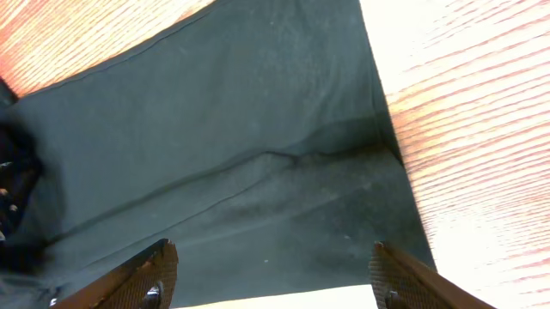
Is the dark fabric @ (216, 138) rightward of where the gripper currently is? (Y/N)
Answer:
N.
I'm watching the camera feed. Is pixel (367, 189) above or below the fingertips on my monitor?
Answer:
Above.
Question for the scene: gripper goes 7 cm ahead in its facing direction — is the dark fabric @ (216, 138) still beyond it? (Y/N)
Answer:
Y.
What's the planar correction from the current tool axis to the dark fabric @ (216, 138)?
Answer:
Left by 5.2 cm, then down by 2.3 cm.
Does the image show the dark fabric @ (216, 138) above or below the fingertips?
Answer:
Above.
